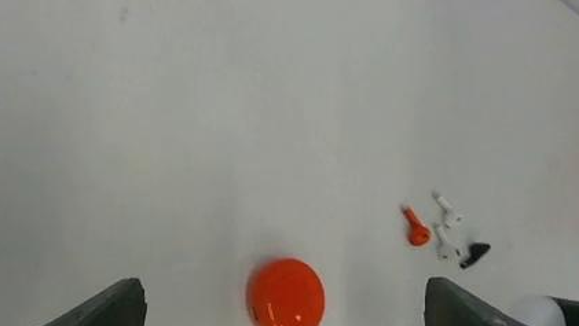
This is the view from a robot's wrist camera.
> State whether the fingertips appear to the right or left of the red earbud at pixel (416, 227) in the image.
left
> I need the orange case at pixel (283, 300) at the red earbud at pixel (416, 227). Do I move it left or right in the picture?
right
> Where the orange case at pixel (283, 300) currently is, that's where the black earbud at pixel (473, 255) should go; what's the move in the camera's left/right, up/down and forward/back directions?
15.9 cm left / 1.5 cm down / 14.7 cm back
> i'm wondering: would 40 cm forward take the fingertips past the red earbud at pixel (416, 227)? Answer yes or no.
yes
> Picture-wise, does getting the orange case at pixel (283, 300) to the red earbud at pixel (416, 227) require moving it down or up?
up
